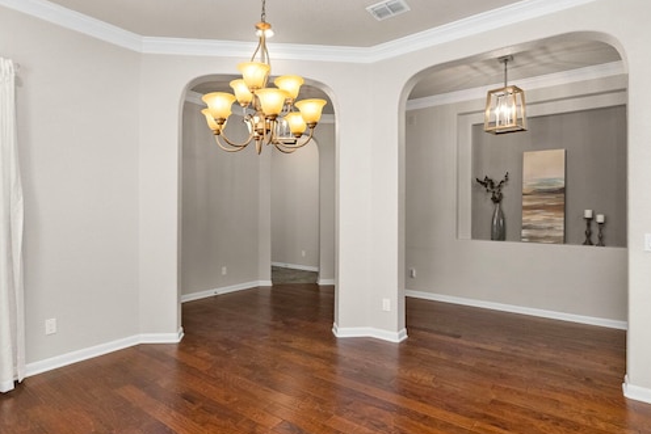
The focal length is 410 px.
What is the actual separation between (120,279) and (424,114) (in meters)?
4.58

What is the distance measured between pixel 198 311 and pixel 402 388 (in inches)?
114

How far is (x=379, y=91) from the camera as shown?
4.12 m

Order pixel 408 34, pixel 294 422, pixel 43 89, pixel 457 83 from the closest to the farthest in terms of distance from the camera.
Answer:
1. pixel 294 422
2. pixel 43 89
3. pixel 408 34
4. pixel 457 83

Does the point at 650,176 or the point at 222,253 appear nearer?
the point at 650,176

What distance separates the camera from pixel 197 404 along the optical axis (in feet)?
8.83

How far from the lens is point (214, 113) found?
249cm

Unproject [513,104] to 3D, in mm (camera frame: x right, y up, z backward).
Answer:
(1873, 1137, -4275)

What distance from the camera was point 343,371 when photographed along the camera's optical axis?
3.33m

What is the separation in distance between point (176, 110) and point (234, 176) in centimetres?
248

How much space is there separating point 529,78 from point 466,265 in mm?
2462

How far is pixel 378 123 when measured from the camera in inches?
163

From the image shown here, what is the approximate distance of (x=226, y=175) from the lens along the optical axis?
20.1ft

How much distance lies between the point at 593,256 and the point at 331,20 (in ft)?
12.8

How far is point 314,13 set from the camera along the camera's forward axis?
3.29 m

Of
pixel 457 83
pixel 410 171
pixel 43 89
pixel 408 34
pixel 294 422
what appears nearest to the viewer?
pixel 294 422

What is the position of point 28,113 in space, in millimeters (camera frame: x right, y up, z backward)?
(-2280, 795, -2957)

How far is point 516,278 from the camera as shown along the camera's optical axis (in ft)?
17.6

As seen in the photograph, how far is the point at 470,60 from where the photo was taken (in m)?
3.74

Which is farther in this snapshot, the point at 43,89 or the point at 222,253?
the point at 222,253

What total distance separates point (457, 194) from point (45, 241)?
16.0 feet

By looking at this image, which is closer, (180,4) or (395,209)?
(180,4)

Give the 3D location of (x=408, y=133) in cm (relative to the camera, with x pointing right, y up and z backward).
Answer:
(122, 125, -622)
